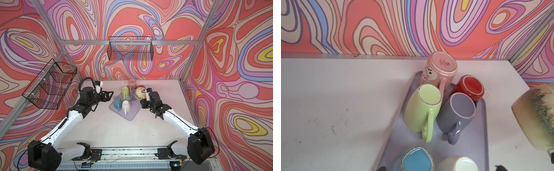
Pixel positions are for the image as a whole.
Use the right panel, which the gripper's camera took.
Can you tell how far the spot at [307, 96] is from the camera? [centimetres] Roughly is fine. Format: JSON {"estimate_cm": 37}
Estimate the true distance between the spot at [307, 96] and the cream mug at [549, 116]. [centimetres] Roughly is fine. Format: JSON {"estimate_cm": 48}
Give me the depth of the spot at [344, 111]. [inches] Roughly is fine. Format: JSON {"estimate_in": 14}
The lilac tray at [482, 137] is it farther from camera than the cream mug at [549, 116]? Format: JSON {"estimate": true}
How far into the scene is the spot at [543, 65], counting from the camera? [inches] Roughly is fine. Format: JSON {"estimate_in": 25}
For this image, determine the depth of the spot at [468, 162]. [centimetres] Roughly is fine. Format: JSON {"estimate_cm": 25}
